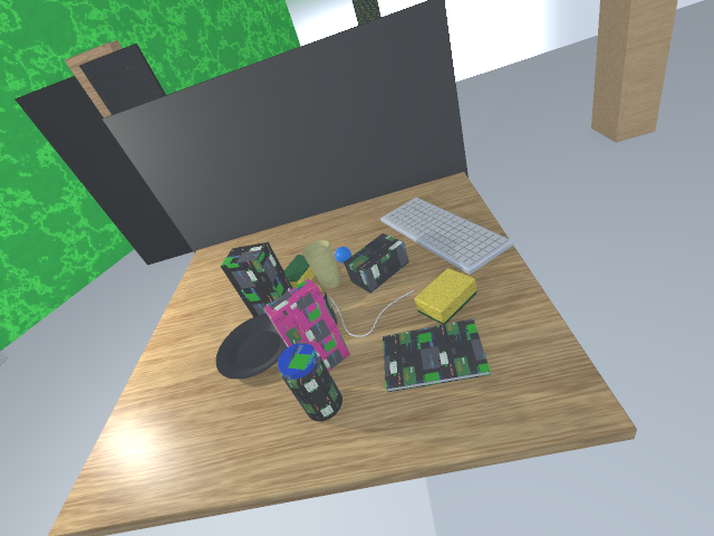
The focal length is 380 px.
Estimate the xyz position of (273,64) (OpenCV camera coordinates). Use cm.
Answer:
(-21.4, -52.3, 97.9)

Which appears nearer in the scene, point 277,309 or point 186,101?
point 277,309

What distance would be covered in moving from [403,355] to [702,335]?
137.1cm

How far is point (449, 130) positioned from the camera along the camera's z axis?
1.099 meters

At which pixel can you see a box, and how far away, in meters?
[256, 276], 0.832 meters

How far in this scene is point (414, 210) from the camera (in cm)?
105.4

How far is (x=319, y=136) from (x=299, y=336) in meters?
0.662

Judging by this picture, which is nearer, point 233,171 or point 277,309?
point 277,309

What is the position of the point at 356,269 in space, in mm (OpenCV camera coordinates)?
(-1, 4, 846)

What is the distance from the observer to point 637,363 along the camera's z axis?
138.1 cm

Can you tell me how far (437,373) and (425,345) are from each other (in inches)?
2.55

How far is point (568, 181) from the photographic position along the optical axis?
238.1 cm

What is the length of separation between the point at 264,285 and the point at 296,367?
1.034 ft

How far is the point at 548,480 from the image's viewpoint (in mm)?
1184

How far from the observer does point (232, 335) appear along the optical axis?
865 mm

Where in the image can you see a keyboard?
[447, 235]

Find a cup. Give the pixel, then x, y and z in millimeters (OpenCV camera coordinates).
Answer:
(322, 262), at (-77, -11, 867)

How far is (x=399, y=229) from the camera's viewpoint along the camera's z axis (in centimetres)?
101.0

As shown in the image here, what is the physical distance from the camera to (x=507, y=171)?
2695mm
